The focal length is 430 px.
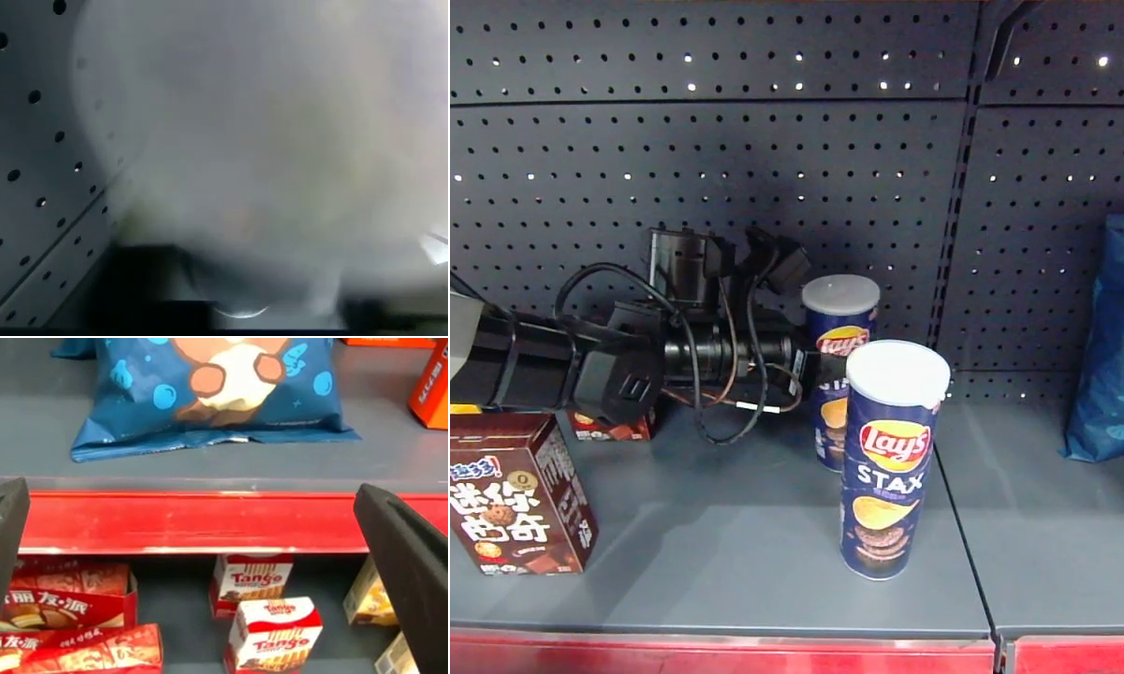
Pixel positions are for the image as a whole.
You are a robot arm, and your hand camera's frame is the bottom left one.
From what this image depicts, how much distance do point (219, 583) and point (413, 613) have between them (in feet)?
1.819

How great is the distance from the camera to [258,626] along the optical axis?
0.527 meters

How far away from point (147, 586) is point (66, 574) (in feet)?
0.533

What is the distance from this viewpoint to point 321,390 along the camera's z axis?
311mm

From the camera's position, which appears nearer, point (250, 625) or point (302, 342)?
point (302, 342)

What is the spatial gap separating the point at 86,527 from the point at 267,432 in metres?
0.149

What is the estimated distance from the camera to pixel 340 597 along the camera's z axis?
2.446 feet

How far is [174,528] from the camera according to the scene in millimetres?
276

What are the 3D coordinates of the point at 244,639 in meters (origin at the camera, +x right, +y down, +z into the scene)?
(0.024, 0.164, 0.534)

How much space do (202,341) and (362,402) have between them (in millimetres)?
173

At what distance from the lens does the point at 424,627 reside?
97mm

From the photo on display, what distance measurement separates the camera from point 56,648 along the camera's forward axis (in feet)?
1.570

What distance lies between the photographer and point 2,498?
105 mm

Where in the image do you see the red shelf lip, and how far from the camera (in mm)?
(272, 521), 287 mm

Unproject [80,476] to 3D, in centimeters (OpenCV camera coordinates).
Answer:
(-9.1, -1.9, 26.2)

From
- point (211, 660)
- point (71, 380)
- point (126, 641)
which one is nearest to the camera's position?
point (71, 380)

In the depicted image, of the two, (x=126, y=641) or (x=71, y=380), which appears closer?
(x=71, y=380)

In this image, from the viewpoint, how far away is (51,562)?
0.562 metres
